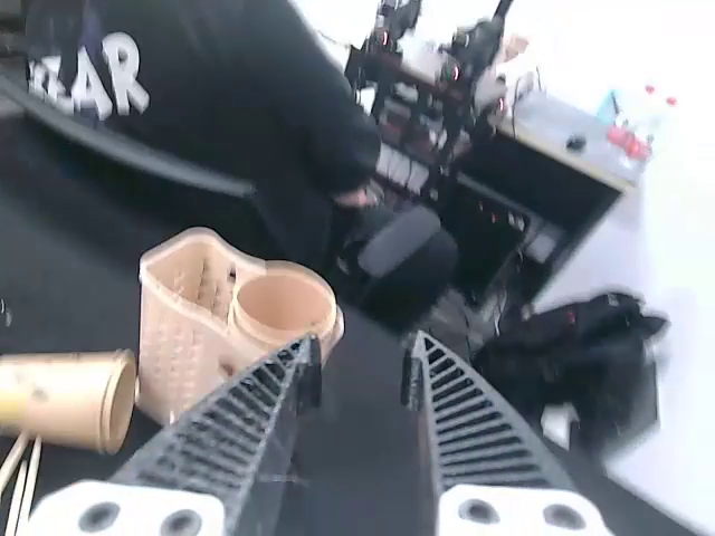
From this vantage point, how far off is the lone paper cup seen at <67, 395>? No need to be exact. 15 inches.
distance from the stacked paper cups seen at <285, 307> to the lone paper cup seen at <67, 395>? No need to be exact. 7 inches.
Depth of the stacked paper cups seen at <285, 307> from the viewer? No need to be exact. 17 inches.
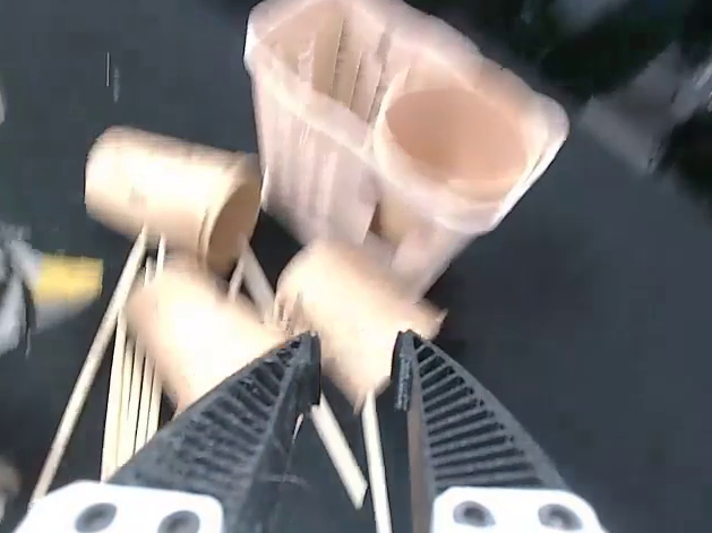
From this vantage point, how far off is point <378, 157>? No need to be exact. 10 inches.
distance from point <486, 41> to the basket seen at <334, 131>? No need to be exact. 13 inches.
Depth of point <182, 291> from the viewer? No need to be exact. 12 inches.
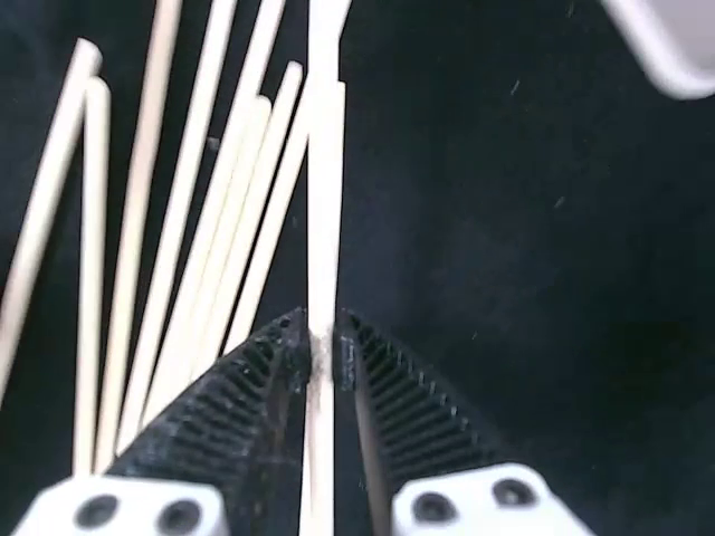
From this vantage point, how far off is the basket seen at <671, 45>? No need to be exact. 6 inches.
distance from point <581, 158> to point <640, 404>? No need to be exact. 4 inches.
Depth of point <581, 158> from the viewer? No need to be exact. 7 inches.
